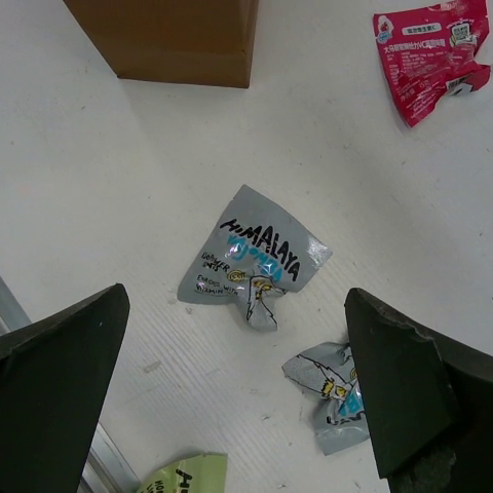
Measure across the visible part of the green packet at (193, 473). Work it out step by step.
Actual size ~ 5.2 cm
Opposite edges: (154, 473), (225, 473)
Size in pixels = 225 - 154 = 71 px
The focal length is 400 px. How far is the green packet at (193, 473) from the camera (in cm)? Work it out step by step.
Distance = focal length * actual size / size in pixels = 400 * 5.2 / 71 = 29.3 cm
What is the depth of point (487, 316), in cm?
30.7
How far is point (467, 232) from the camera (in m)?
0.314
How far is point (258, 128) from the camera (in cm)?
32.7
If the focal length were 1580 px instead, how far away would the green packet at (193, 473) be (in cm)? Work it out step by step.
Distance = focal length * actual size / size in pixels = 1580 * 5.2 / 71 = 115.7 cm
